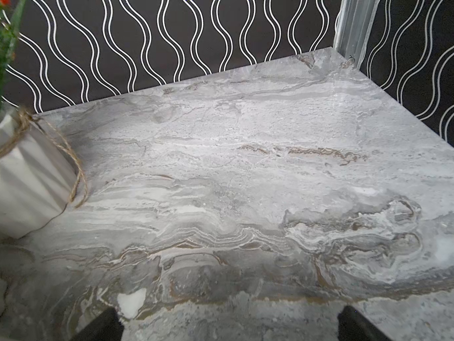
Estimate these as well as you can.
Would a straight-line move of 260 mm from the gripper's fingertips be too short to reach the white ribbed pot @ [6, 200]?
No
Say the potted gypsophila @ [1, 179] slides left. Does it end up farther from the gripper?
Yes
